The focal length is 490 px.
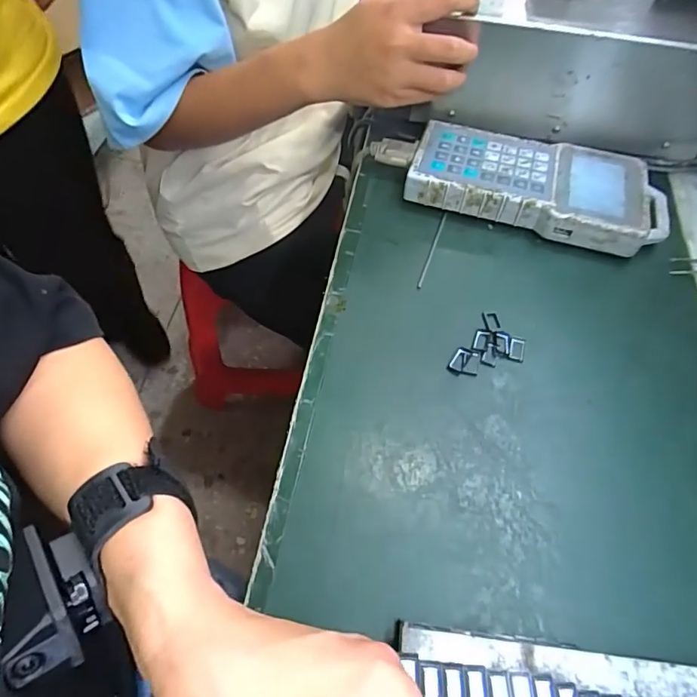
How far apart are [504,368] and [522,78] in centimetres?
26.9

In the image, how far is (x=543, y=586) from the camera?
0.287m

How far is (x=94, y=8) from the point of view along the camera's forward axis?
1.456ft

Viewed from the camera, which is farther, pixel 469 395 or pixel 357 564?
pixel 469 395

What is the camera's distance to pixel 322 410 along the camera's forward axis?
1.130 ft

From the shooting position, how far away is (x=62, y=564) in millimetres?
226

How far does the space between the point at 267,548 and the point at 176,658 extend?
0.388 ft

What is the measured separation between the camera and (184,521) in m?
0.231

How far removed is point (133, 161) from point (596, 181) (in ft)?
4.742

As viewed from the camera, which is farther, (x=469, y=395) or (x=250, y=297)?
(x=250, y=297)

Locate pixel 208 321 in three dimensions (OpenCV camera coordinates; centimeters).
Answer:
(-27.8, -5.3, 98.1)

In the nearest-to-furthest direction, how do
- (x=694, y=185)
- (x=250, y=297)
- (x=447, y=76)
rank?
(x=447, y=76), (x=694, y=185), (x=250, y=297)

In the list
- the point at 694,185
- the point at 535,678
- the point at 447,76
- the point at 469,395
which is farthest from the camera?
the point at 694,185

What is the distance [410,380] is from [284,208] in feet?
1.199

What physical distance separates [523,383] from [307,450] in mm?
163

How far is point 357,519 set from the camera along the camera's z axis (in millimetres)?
308

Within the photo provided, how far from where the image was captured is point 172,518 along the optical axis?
226 mm

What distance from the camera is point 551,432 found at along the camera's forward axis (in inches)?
13.38

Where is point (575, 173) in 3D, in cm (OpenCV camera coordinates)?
(20.2, -15.5, 43.9)

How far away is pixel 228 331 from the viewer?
1225 mm

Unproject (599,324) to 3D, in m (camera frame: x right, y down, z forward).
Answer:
(0.197, -0.019, 0.389)

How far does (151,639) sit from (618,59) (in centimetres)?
51.9
